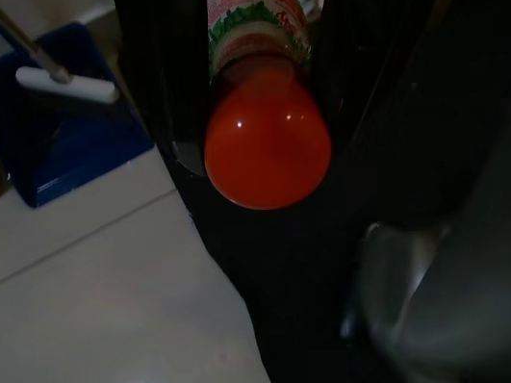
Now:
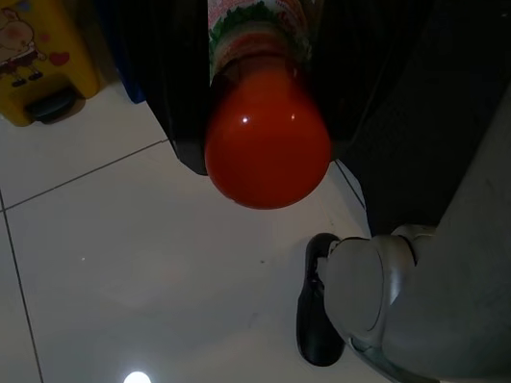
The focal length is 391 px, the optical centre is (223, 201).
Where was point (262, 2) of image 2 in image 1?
moved
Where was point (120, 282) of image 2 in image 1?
hidden
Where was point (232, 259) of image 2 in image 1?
hidden
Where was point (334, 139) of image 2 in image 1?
on the gripper
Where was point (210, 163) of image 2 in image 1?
on the gripper
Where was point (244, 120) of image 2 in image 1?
moved
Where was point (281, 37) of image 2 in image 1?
on the gripper
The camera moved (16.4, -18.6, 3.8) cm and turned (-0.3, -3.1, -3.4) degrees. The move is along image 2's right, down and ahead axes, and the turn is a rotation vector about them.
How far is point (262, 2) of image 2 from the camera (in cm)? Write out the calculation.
In image 1: it moved, so can't triangulate
Depth ≈ 10.0 cm
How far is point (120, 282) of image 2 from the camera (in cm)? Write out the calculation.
In image 1: hidden, so can't triangulate
Depth ≈ 62.2 cm
